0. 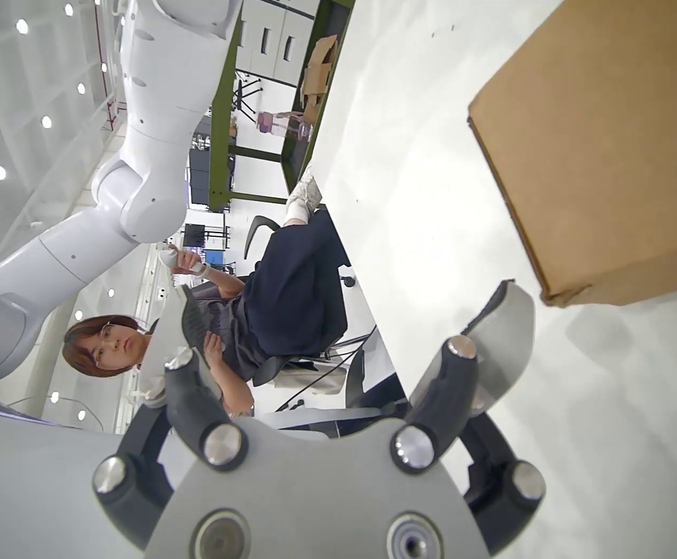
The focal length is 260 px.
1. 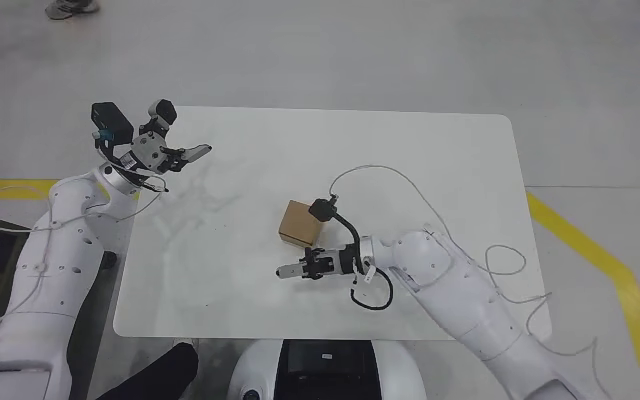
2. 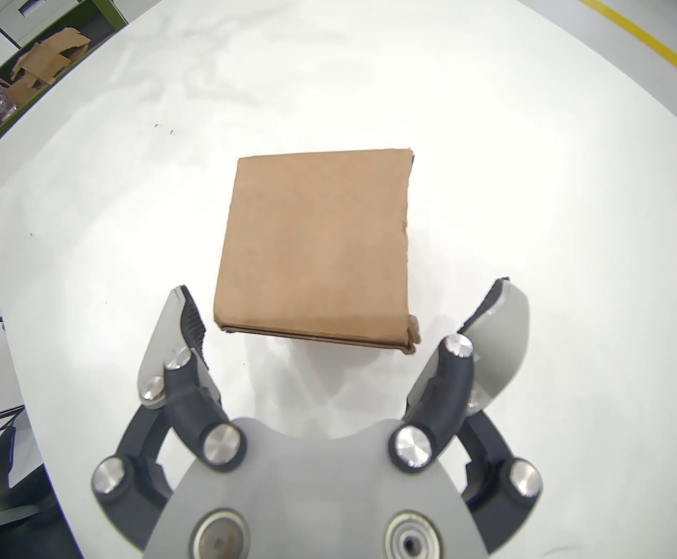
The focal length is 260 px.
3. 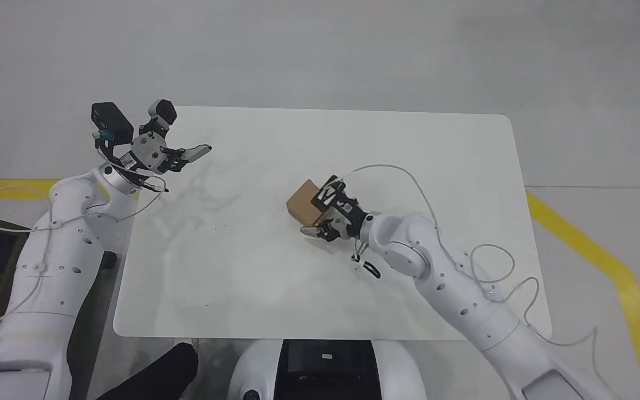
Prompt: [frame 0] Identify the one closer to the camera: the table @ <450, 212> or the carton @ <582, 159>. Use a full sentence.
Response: Looking at the table @ <450, 212> and the carton @ <582, 159>, what sits nearer the lens is the carton.

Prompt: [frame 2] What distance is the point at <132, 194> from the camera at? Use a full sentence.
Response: The distance from the camera to the point at <132, 194> is 214 millimetres.

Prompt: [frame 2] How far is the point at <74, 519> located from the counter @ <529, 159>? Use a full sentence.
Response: The distance separating the point at <74, 519> and the counter @ <529, 159> is roughly 457 millimetres.

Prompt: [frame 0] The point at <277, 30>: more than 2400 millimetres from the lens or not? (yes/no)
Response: no

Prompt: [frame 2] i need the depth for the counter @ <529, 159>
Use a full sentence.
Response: From the lens, the counter @ <529, 159> is about 185 millimetres away.

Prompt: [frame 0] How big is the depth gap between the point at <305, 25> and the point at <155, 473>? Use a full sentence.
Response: Depth-wise, the point at <305, 25> exceeds the point at <155, 473> by 1216 millimetres.

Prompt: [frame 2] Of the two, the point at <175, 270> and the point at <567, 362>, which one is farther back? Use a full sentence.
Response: Between the point at <567, 362> and the point at <175, 270>, the one that lies farther from the camera is the point at <175, 270>.

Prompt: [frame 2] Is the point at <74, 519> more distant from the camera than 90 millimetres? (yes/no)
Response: yes

